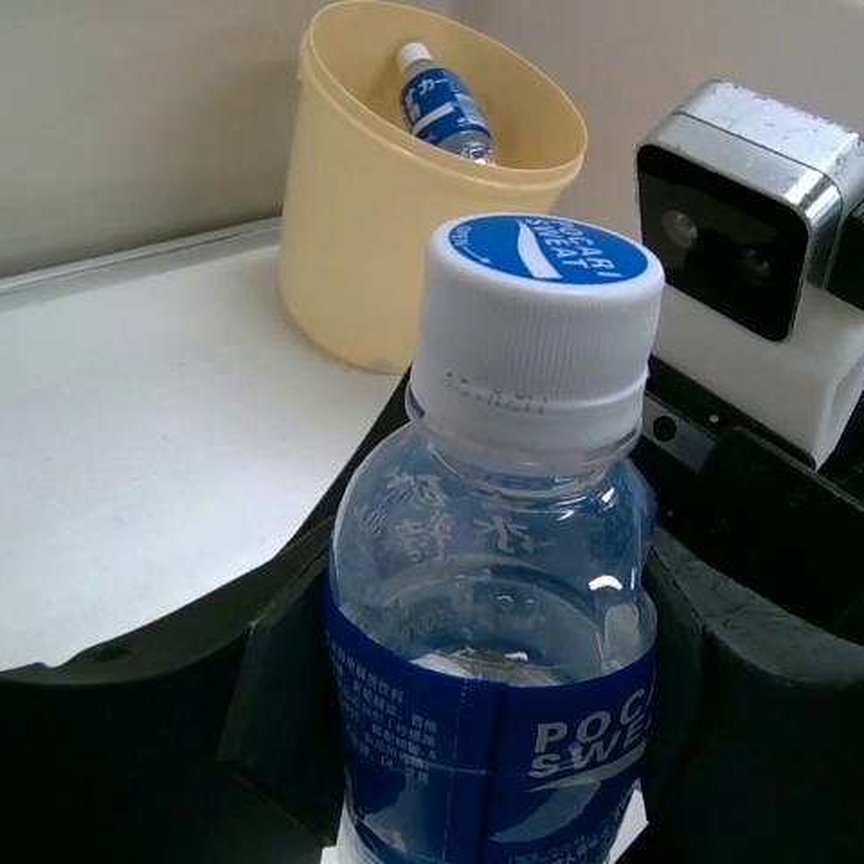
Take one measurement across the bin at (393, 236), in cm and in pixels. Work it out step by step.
Actual span ≈ 29.4 cm
Edge pixels: (279, 280), (498, 42)
Span in pixels = √((498 − 279)² + (280 − 42)²) = 323 px
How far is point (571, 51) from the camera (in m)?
0.731
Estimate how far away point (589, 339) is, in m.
0.085
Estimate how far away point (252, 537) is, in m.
0.518
